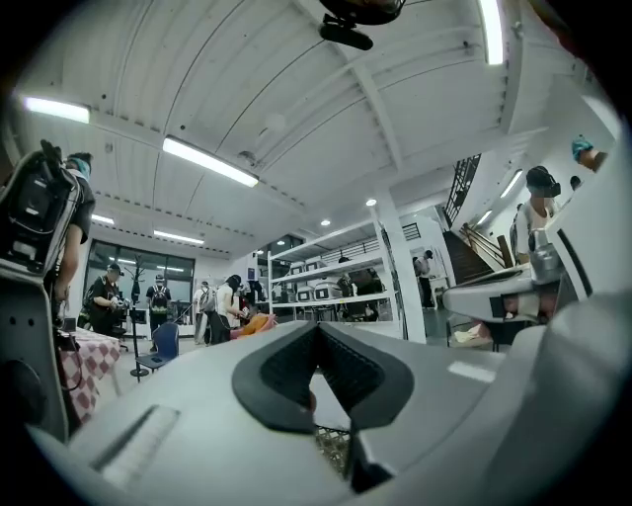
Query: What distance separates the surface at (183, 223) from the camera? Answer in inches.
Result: 111.1
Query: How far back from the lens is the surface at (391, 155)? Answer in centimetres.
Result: 193.6
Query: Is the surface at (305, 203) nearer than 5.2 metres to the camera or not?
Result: Yes
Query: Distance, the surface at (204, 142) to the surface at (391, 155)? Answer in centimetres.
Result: 262.3
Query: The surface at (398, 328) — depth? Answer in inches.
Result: 50.5
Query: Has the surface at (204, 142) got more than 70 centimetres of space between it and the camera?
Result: Yes
